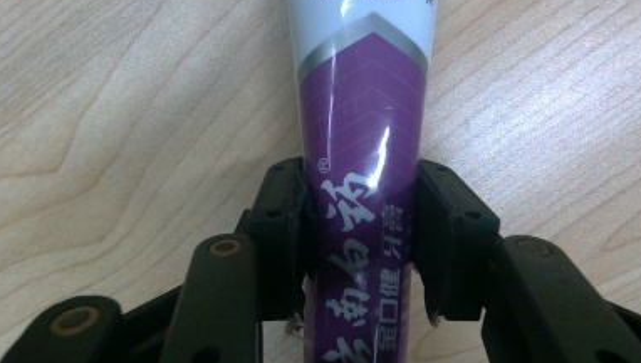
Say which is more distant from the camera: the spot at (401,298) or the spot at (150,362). spot at (401,298)
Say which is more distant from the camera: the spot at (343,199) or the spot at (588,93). spot at (588,93)
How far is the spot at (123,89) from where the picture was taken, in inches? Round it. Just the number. 4
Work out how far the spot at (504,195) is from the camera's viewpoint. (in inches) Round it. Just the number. 4
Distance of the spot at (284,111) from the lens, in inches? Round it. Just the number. 4
